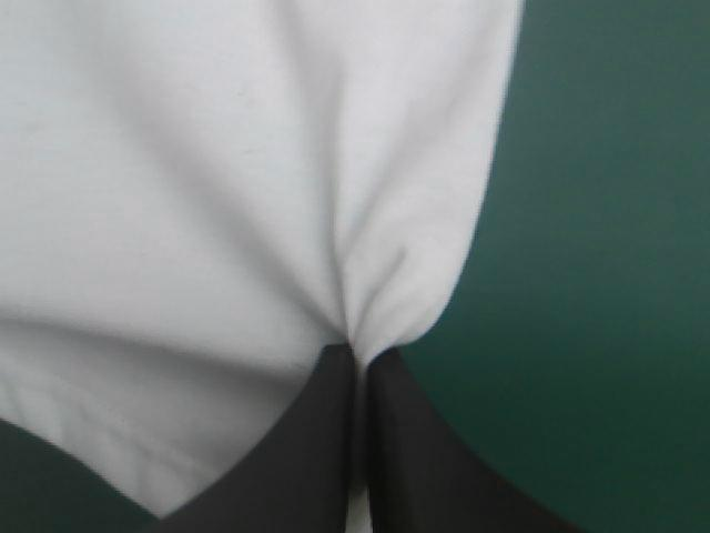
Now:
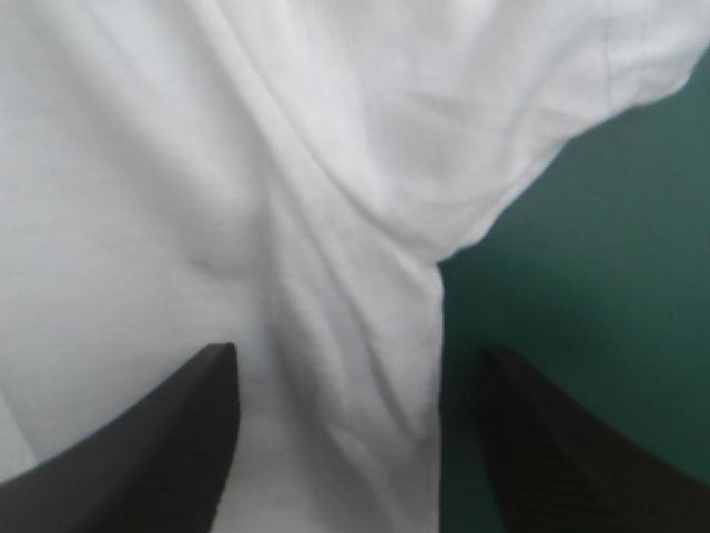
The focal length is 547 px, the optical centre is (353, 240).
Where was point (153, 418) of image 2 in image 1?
on the gripper
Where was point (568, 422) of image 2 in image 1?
on the gripper
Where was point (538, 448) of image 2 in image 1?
on the gripper
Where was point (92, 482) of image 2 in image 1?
on the gripper
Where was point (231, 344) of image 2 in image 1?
on the gripper
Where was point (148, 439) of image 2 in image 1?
on the gripper
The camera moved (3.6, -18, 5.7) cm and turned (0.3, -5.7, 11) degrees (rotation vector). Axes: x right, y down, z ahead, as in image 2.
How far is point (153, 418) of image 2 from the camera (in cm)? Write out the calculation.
Match in image 1: it moves with the camera, so can't triangulate
Depth ≈ 8.7 cm
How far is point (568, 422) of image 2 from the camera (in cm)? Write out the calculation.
Match in image 1: it moves with the camera, so can't triangulate
Depth ≈ 8.8 cm
